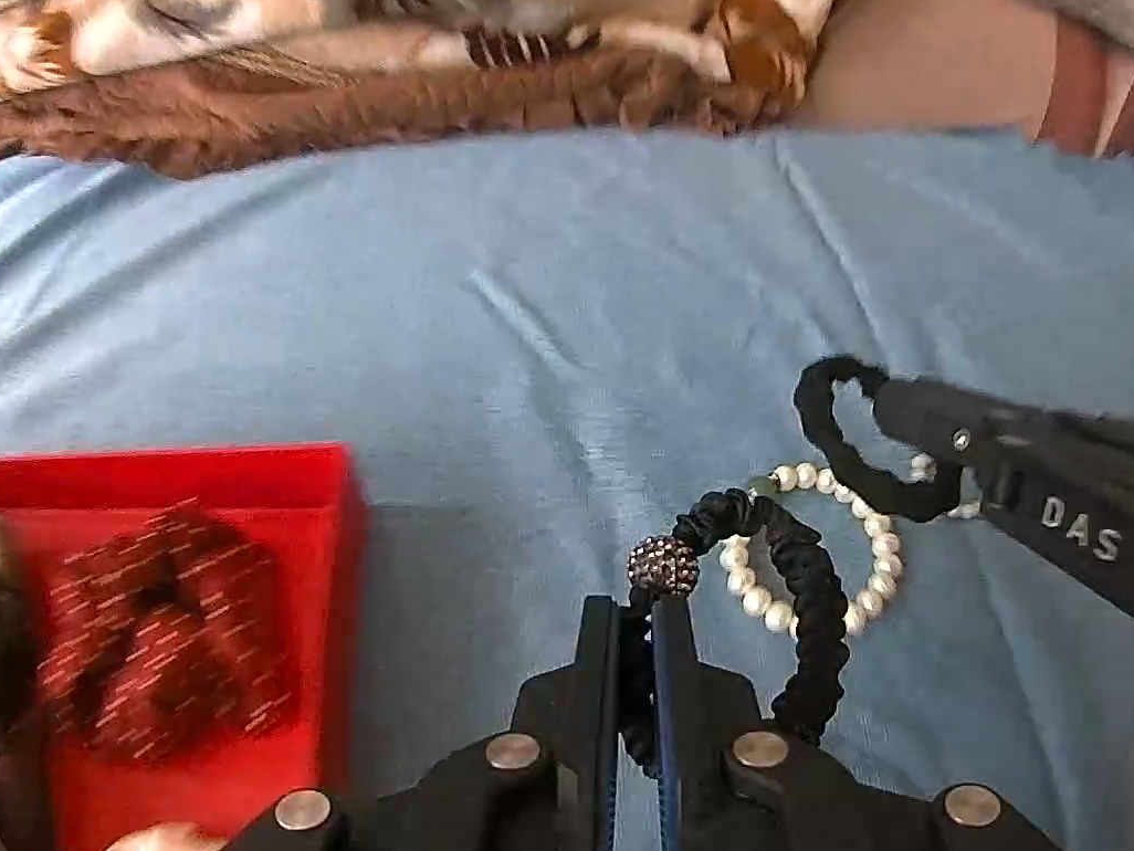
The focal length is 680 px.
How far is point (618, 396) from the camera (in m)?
0.275
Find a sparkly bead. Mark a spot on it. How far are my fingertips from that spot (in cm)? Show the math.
Where the fingertips would meet: pixel (636, 616), depth ≈ 13.1 cm
Sparkly bead: pixel (665, 567), depth ≈ 12.9 cm
Forward = object depth − fingertip depth = 12.9 − 13.1 = -0.2 cm
Right of the fingertips ≈ 0.6 cm
Down from the fingertips ≈ -1.0 cm
Distance = √(forward² + right² + down²) = √((-0.2)² + 0.6² + (-1.0)²) = 1.2 cm
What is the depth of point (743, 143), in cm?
42.8
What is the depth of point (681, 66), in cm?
41.3
